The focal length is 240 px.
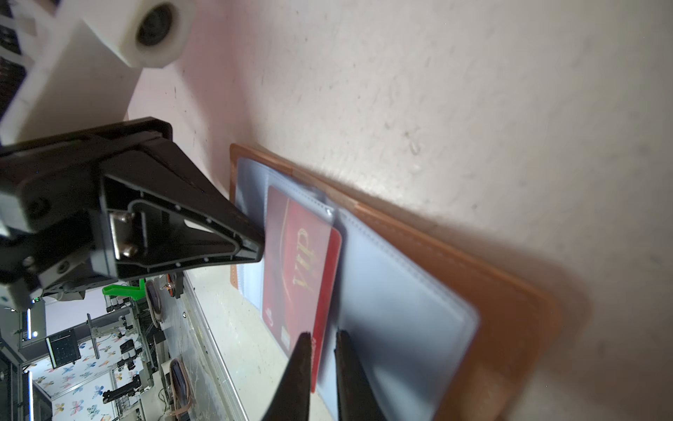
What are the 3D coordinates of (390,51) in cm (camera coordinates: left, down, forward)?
(-1.9, -4.3, 6.8)

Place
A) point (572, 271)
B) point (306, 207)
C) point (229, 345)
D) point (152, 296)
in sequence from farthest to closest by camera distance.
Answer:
point (152, 296) > point (229, 345) > point (306, 207) > point (572, 271)

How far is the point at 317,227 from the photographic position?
0.10 metres

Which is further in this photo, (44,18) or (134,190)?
(134,190)

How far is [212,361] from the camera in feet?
1.08

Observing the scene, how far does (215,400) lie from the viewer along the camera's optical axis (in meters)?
0.34

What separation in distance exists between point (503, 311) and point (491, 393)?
0.03 meters

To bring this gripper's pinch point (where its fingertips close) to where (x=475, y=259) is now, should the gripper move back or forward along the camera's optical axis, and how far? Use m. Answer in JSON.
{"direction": "back", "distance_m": 0.030}

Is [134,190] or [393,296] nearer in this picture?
[393,296]

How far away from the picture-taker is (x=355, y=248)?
89mm

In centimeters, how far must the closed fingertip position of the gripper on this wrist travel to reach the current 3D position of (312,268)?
2.9

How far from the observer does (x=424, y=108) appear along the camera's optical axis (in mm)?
64

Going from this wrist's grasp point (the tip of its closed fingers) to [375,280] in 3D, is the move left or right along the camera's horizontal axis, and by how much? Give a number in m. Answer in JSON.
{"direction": "right", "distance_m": 0.020}

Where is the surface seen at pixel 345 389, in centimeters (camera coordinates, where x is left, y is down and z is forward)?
(-0.6, 4.7, 6.6)

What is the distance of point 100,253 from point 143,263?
0.03m

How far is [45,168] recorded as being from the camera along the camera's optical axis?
96mm

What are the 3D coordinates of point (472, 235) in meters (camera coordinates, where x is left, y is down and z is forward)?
(-0.040, 0.006, 0.063)

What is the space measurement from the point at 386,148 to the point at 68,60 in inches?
4.92

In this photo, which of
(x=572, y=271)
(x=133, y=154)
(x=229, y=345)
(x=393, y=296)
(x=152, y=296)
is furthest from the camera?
(x=152, y=296)

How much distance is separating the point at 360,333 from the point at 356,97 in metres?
0.08

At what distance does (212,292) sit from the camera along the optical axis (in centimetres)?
26.9

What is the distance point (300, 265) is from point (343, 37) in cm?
8.7

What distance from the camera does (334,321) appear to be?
0.341 ft

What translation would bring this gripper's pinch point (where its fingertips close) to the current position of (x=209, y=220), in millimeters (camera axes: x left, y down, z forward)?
(63, -45, 38)

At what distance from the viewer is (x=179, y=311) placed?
16.92 inches

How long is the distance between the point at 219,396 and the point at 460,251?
39.8 cm

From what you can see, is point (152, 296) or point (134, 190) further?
point (152, 296)
